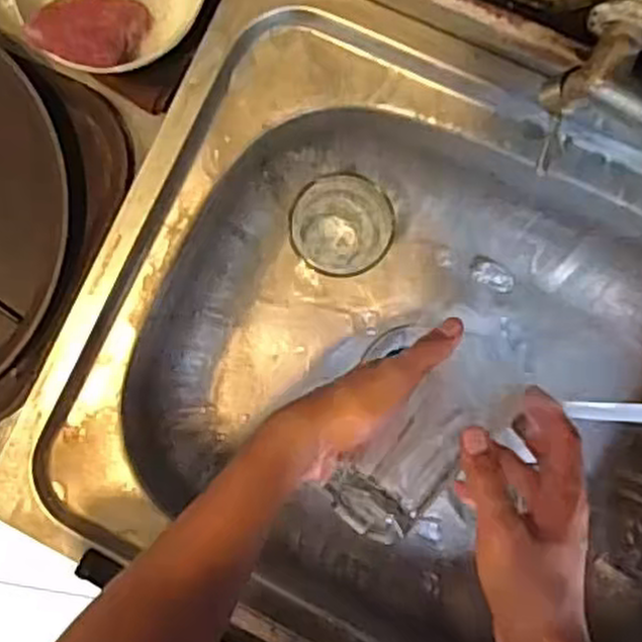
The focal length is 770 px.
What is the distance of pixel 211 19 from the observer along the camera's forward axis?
58.7 cm

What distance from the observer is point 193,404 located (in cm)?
70.8

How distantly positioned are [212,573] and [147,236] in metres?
0.28

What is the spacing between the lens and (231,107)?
1.974 feet

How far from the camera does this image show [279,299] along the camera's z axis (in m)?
0.73

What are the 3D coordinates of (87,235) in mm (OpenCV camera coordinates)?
(-190, -70, 605)

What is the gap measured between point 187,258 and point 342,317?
17.1 centimetres

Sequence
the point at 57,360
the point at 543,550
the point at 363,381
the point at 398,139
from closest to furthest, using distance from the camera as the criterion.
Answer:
1. the point at 543,550
2. the point at 363,381
3. the point at 57,360
4. the point at 398,139

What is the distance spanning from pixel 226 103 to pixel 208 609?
37.4 cm

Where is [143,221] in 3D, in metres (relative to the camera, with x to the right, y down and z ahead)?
(-0.141, -0.079, 0.593)

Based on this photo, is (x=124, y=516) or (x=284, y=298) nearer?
(x=124, y=516)

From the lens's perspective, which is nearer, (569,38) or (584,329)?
(569,38)

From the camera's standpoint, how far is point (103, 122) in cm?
60.5

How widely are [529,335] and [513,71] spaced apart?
9.67 inches

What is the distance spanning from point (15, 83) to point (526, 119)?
0.39 m

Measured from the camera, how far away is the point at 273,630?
610mm

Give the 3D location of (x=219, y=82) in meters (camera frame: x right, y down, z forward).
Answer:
(-0.080, -0.186, 0.596)

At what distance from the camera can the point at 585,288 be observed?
0.74 metres

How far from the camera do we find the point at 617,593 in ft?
2.37

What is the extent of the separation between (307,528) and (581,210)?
36.1 cm

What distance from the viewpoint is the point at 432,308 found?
73.8 cm

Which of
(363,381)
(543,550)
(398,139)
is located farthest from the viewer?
(398,139)

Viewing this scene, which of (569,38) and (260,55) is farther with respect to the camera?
(260,55)
